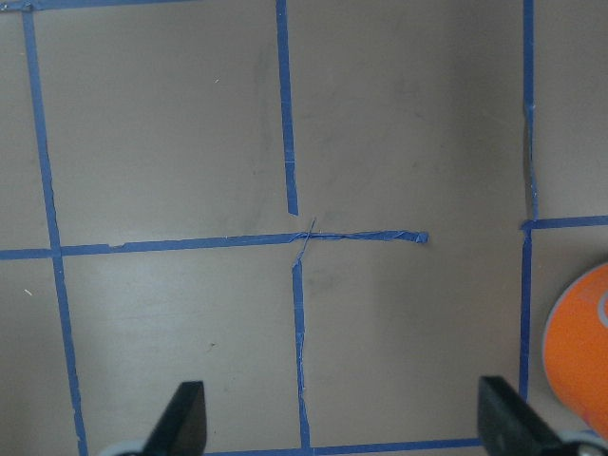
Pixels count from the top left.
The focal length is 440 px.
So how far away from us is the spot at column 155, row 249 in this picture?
approximately 44.8cm
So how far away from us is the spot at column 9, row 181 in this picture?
approximately 43.8cm
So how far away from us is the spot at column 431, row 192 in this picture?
approximately 44.1cm
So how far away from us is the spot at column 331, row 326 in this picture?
approximately 46.0cm
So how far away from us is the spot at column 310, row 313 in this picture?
approximately 45.8cm
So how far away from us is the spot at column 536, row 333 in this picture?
approximately 46.2cm
